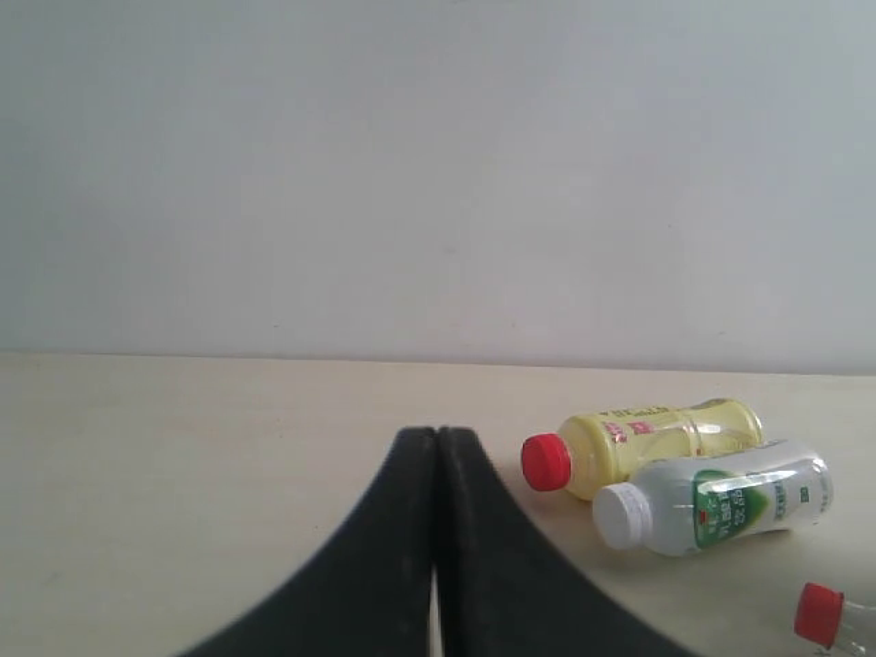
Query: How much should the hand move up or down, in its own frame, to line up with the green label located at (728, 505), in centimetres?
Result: down: 21.2 centimetres
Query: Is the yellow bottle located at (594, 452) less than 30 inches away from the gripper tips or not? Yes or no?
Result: yes
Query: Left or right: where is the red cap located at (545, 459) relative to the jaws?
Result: right
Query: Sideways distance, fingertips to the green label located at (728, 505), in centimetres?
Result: right: 19.1 centimetres
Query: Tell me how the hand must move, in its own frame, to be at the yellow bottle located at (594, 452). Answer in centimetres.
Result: right: 11.4 centimetres, then down: 20.4 centimetres, then forward: 31.8 centimetres
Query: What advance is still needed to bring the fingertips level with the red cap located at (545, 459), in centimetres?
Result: 31.8 centimetres
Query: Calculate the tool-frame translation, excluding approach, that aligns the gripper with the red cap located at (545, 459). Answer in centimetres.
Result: right: 7.8 centimetres, then down: 21.0 centimetres
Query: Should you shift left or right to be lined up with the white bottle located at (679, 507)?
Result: right
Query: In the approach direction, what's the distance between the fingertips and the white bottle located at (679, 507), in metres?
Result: 0.260 metres
